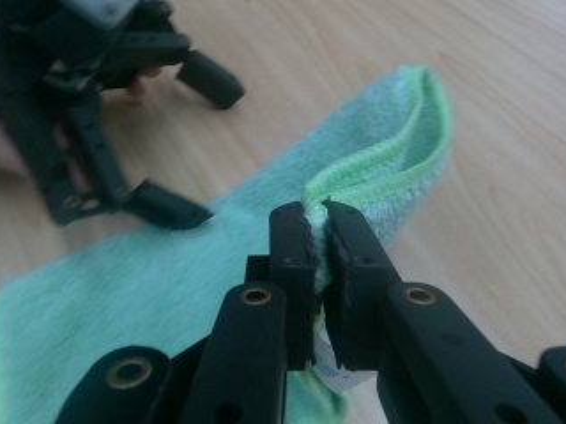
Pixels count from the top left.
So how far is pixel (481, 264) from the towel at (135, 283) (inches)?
7.1 in
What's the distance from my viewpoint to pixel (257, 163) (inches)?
9.3 in
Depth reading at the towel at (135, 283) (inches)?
7.9 in
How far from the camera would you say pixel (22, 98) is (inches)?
6.4 in
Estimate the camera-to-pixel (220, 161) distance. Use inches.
9.5 in
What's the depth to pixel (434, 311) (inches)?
2.5 in
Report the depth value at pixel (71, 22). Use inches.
5.8 in
